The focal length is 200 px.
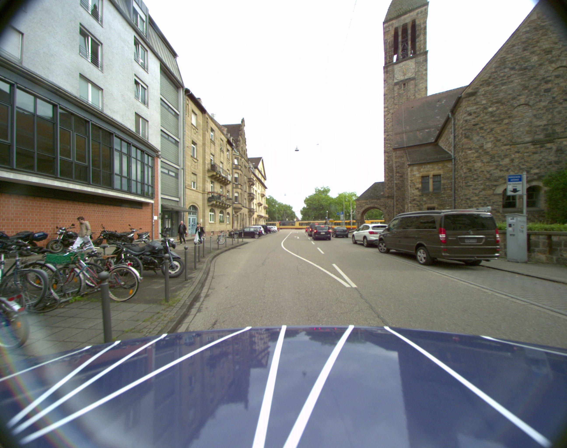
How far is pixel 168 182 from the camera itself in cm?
1863

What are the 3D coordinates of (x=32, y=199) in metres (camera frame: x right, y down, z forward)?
(-11.14, -1.17, 8.81)

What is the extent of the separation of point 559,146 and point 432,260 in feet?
46.8

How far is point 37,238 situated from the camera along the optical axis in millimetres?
8146

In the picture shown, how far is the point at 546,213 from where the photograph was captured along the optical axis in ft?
39.3

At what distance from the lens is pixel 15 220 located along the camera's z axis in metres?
8.29

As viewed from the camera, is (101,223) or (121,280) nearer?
(121,280)

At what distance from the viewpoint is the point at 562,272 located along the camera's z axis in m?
6.08

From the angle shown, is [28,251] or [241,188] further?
[241,188]

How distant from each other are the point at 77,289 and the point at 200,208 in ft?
70.0

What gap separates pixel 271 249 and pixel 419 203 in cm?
1377

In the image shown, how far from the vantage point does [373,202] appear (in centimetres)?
4005

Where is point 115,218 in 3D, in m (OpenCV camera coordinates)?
(-10.89, -0.49, 12.83)

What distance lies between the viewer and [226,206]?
29.0m

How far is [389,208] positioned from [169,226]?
122 ft

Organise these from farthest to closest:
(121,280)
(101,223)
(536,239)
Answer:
(101,223) → (536,239) → (121,280)

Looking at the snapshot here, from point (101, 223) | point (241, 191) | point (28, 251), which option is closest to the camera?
point (28, 251)

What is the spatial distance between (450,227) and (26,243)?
53.2 feet

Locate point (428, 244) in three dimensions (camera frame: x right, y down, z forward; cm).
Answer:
(490, 62, 678)

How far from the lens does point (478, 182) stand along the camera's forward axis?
13.9 meters

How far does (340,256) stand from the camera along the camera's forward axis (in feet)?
34.1

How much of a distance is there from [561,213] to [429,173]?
7.74 m

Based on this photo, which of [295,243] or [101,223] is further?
[295,243]
